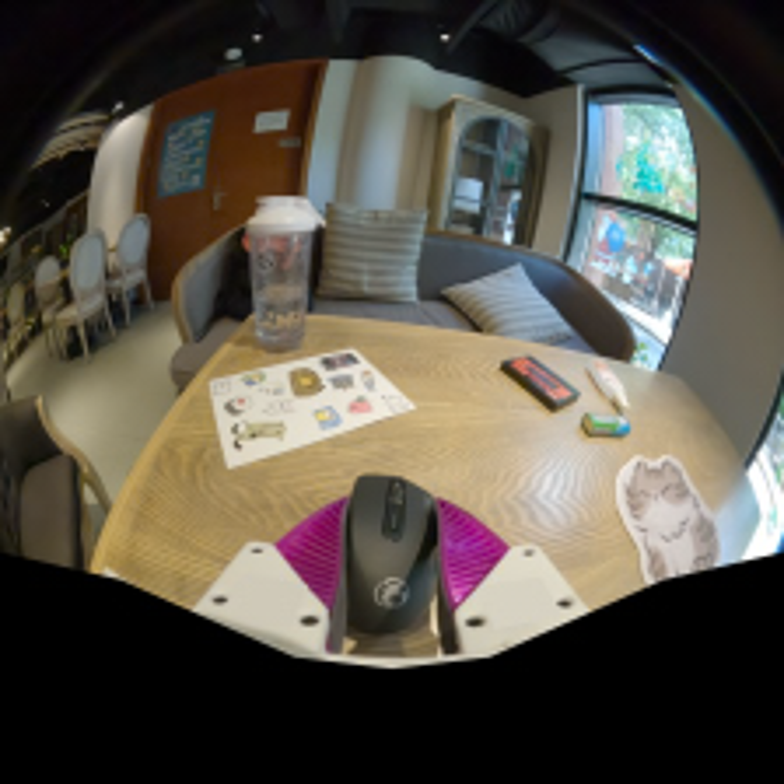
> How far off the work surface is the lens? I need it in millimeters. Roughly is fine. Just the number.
228
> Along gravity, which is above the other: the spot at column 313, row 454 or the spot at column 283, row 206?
spot at column 283, row 206
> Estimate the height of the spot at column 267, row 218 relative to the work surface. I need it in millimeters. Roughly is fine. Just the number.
200
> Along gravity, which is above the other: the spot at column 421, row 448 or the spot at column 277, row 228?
spot at column 277, row 228
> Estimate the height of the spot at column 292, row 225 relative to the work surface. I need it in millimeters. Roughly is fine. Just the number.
191
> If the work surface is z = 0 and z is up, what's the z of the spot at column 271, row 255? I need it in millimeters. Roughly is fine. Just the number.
150
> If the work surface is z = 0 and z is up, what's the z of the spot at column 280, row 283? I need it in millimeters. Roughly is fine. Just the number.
111
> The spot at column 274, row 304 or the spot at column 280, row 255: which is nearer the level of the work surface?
spot at column 274, row 304
